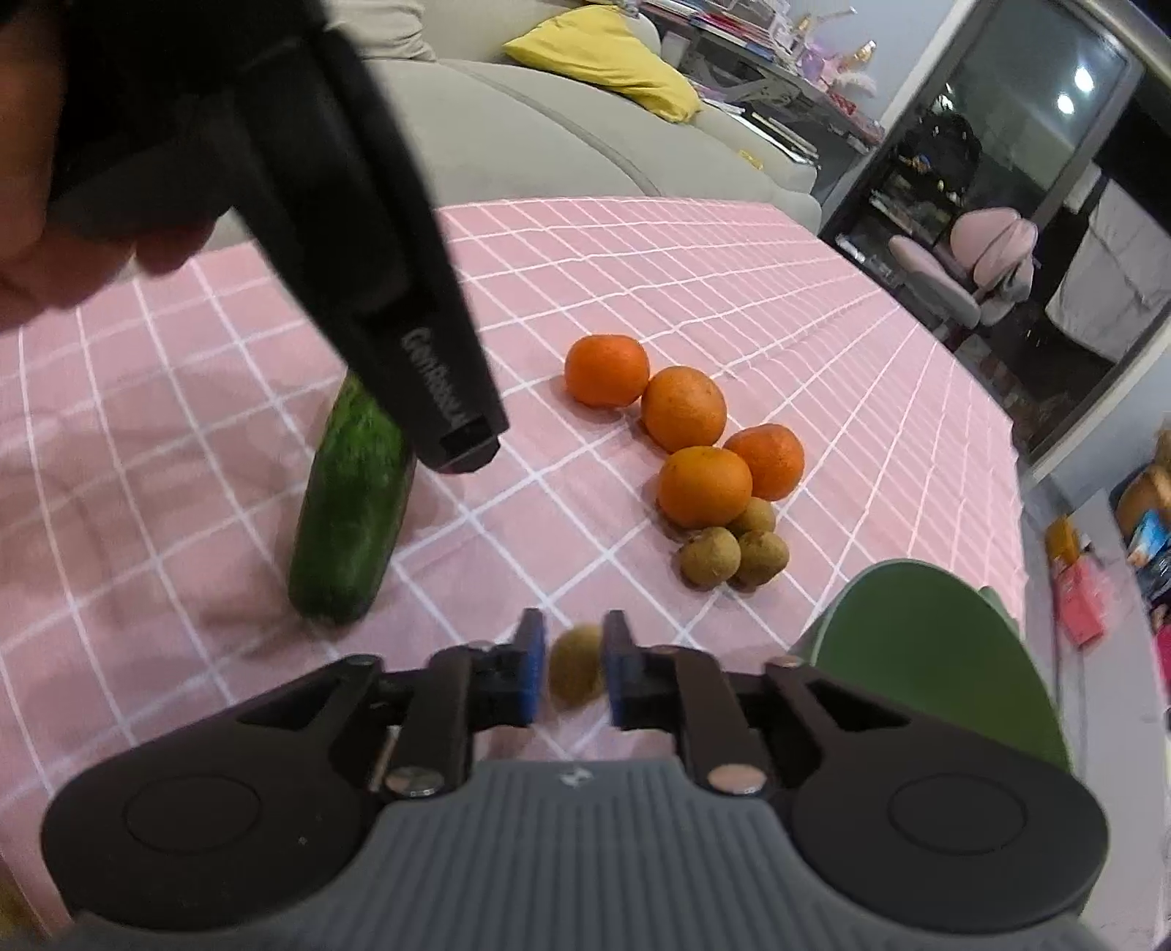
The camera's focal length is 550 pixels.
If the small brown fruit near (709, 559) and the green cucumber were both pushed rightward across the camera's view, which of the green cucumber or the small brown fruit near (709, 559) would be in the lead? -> the small brown fruit
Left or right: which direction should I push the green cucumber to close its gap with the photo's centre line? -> right
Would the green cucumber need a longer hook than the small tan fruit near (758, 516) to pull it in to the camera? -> no
